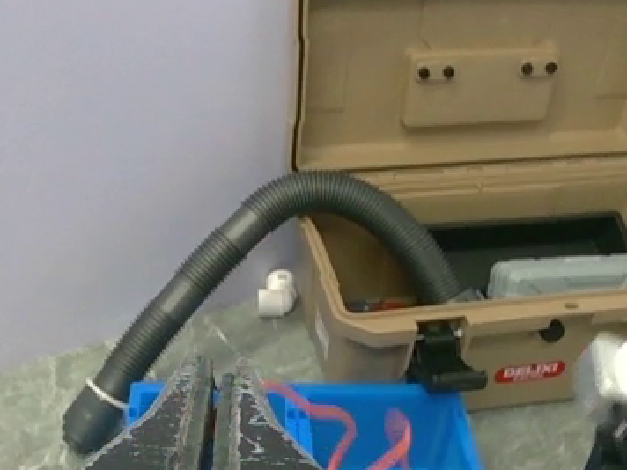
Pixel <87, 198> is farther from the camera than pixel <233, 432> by 694 millimeters.
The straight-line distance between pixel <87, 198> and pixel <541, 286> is 483 millimeters.
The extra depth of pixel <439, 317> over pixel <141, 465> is 615 millimeters.
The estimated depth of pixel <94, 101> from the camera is 745 millimeters.
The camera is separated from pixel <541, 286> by 803 millimeters.
